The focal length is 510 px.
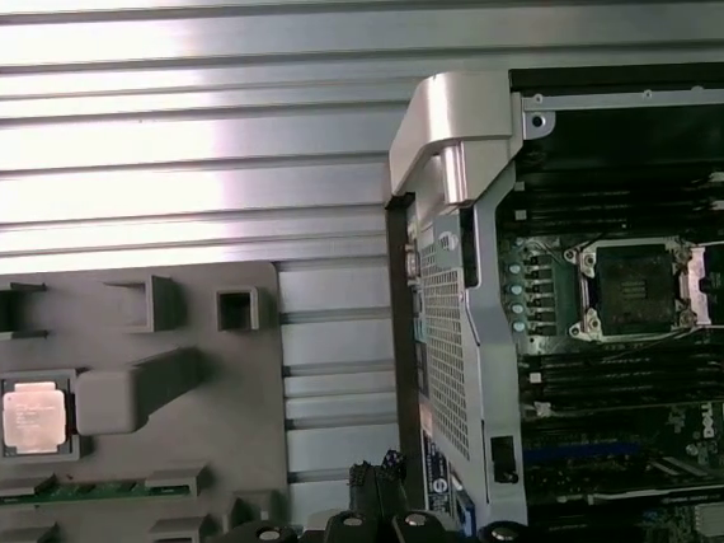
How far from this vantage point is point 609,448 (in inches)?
14.28

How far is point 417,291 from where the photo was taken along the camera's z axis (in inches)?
13.74

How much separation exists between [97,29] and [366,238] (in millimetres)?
261

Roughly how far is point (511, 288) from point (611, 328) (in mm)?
82

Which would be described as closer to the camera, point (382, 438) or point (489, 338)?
point (489, 338)

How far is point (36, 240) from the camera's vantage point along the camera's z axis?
369 millimetres

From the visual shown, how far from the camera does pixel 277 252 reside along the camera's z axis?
0.381m

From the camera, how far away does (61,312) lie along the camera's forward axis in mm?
360

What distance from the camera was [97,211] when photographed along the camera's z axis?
37.3 centimetres

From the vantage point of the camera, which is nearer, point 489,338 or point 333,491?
point 489,338

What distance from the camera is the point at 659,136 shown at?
29.4 cm

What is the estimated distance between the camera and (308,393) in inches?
14.78

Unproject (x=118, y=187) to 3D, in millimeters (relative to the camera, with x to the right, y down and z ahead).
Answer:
(-184, -63, 375)

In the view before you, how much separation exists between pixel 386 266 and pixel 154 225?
0.179 metres

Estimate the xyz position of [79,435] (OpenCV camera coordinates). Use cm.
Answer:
(-20.3, 11.8, 34.8)

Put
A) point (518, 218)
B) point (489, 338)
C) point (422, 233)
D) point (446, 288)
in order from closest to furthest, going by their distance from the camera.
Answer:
point (489, 338) < point (446, 288) < point (422, 233) < point (518, 218)

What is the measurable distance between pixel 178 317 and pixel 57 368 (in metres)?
0.096

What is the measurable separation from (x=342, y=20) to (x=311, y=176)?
124 mm

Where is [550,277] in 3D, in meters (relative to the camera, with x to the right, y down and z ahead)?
(0.138, 0.005, 0.372)

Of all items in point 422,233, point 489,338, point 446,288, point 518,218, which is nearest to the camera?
point 489,338

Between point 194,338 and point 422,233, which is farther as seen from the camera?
point 194,338

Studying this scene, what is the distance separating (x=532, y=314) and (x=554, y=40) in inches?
8.55

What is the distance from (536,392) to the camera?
1.186 feet
